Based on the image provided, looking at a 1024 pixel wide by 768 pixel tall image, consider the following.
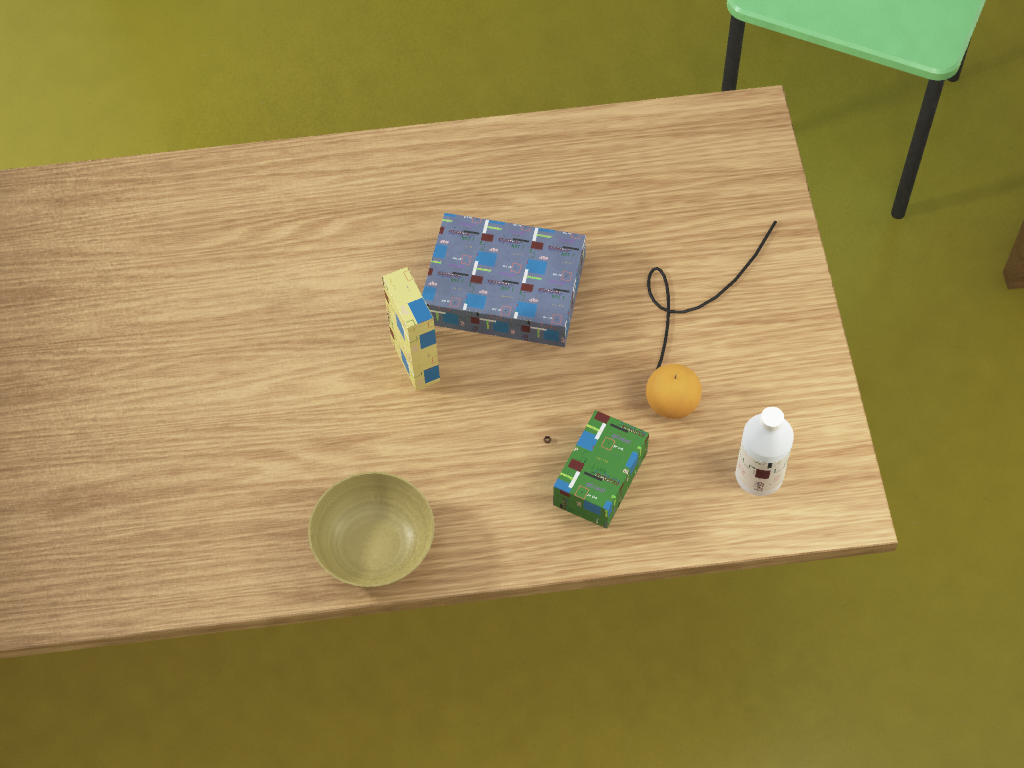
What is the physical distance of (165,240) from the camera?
273.5 cm

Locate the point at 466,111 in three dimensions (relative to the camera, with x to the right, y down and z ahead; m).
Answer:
(-0.095, -0.570, 3.744)

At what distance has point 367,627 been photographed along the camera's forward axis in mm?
3174

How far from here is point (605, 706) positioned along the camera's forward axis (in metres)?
3.093

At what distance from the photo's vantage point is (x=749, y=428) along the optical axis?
240.9 cm

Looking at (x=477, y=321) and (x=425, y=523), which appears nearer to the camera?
(x=425, y=523)

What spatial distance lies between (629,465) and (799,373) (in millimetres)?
317

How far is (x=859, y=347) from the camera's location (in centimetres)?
344.1

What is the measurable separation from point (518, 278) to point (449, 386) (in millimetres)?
188

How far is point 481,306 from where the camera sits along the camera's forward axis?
2.597 m

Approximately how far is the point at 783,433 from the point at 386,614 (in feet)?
3.432

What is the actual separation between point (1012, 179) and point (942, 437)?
0.628 m

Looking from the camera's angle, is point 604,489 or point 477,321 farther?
point 477,321

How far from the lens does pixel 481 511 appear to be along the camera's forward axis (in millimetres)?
2498

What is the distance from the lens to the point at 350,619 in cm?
318.2

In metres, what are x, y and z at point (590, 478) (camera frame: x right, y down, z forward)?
(0.108, 0.130, 2.453)
